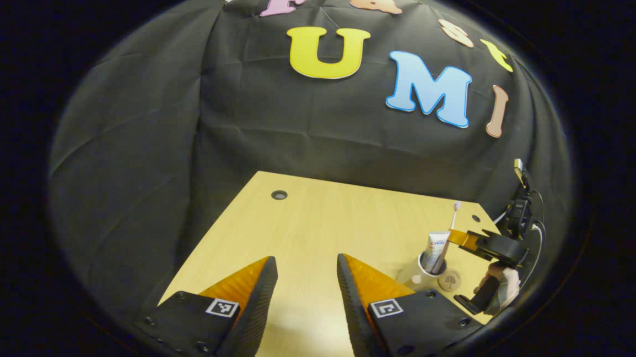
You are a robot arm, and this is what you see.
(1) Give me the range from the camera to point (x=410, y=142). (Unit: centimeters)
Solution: 67.8
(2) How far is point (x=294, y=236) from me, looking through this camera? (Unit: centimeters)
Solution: 49.4
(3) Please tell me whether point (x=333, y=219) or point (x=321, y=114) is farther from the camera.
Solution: point (x=321, y=114)
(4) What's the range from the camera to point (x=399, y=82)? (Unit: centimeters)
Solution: 56.2
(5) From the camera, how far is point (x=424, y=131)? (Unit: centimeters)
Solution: 64.2
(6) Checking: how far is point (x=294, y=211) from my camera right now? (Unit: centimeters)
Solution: 60.0
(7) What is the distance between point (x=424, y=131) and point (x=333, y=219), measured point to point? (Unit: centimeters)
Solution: 57.2
